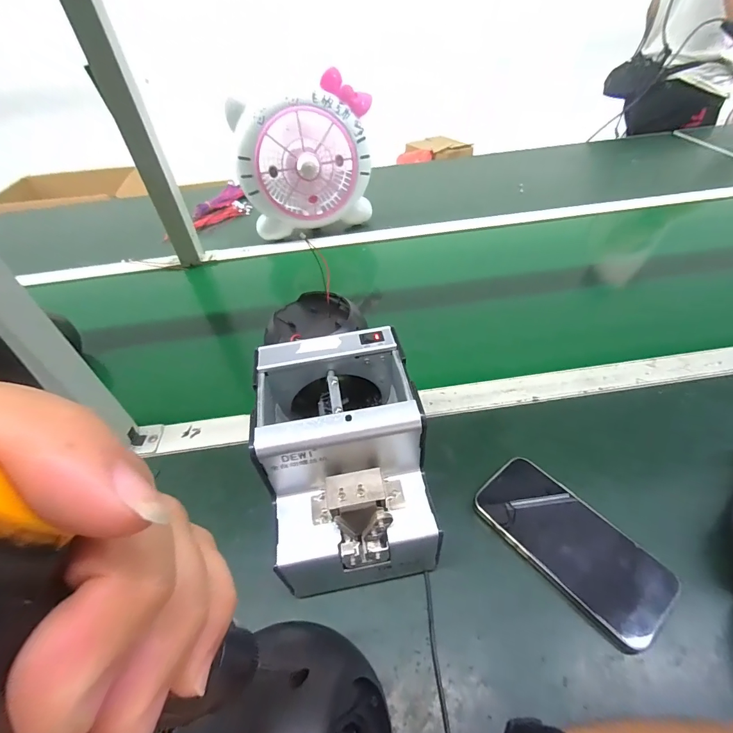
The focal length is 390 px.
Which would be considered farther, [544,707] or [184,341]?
[184,341]

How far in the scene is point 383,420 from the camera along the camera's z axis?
28.2 cm

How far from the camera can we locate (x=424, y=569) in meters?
0.342

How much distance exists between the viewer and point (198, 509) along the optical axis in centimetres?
40.9

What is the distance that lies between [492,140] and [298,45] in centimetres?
108.0

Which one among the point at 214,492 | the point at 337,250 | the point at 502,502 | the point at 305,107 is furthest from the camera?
the point at 337,250

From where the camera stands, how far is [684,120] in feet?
3.753

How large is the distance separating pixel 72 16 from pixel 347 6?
1672mm

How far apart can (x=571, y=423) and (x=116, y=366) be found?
682 mm

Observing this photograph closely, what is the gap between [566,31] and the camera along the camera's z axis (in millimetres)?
1715

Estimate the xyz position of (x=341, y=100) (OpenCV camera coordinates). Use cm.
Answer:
(-4.4, -47.6, 69.0)

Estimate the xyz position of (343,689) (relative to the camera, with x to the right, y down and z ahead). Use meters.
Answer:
(-0.013, 0.180, 0.215)

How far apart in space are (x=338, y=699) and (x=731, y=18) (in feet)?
4.961

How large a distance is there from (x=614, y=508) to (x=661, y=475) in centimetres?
7.2

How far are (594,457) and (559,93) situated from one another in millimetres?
2146

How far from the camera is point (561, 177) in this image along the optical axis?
119.8 cm

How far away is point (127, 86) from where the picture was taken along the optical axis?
1.863ft

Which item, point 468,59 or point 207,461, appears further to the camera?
point 468,59

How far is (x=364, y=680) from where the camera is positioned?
8.97 inches

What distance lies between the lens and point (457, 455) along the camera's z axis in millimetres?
417

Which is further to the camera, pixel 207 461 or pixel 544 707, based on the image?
pixel 207 461

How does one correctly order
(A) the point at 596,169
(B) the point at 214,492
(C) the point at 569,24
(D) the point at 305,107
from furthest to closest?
(C) the point at 569,24 > (A) the point at 596,169 > (D) the point at 305,107 > (B) the point at 214,492

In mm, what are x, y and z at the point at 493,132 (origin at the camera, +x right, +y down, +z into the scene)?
(687, -1266, 2084)
